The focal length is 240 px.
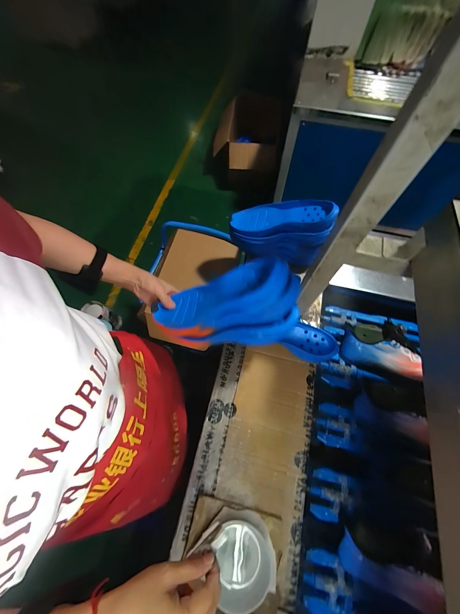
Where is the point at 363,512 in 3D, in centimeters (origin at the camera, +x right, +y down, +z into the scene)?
(27.5, 42.4, 48.7)

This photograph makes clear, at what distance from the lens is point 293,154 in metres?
1.389

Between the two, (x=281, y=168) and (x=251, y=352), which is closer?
(x=251, y=352)

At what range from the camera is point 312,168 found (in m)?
1.454

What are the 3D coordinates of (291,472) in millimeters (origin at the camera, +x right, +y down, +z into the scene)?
(130, 348, 495)

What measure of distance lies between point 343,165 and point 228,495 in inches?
64.33

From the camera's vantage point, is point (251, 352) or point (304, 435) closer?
point (304, 435)

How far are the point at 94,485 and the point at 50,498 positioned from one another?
149 millimetres

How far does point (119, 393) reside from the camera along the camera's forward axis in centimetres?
28.2

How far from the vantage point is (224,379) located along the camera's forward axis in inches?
22.83

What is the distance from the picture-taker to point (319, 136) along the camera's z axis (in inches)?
48.33

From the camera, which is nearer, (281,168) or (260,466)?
(260,466)

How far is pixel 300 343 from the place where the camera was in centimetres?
59.0

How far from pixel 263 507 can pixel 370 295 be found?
0.613 metres

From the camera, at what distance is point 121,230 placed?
2.154 meters

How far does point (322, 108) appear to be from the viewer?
110.1 cm

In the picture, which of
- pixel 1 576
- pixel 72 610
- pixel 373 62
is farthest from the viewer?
pixel 373 62

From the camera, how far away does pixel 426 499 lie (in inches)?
17.93

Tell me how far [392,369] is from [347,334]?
0.134 meters

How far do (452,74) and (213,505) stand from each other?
664mm

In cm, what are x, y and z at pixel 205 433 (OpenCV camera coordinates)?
(-5.5, 28.3, 53.0)

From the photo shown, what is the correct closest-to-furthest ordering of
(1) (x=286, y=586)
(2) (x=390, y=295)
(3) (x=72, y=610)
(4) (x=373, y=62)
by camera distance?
(3) (x=72, y=610), (1) (x=286, y=586), (2) (x=390, y=295), (4) (x=373, y=62)

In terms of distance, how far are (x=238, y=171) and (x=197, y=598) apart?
196.8 cm
